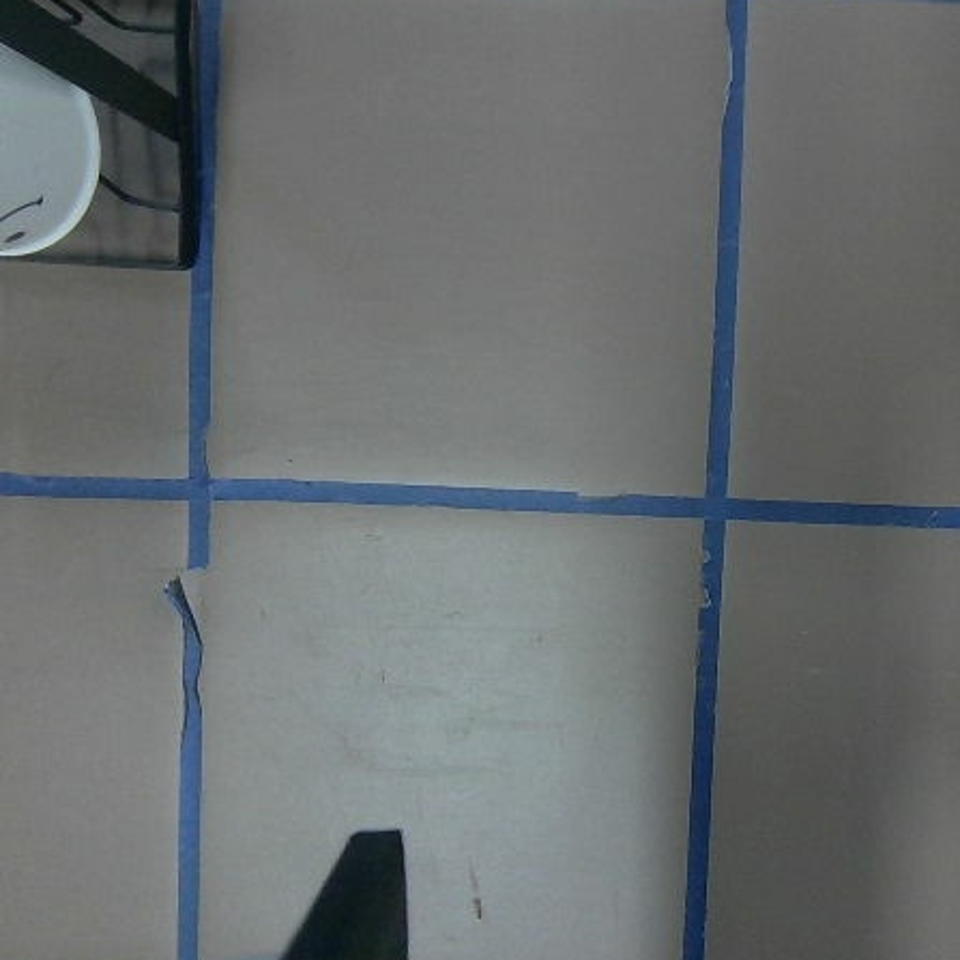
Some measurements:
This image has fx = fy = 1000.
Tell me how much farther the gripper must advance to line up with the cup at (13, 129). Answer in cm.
about 19.6 cm
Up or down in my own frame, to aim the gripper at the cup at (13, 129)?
up
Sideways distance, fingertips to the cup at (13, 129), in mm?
222 mm to the left
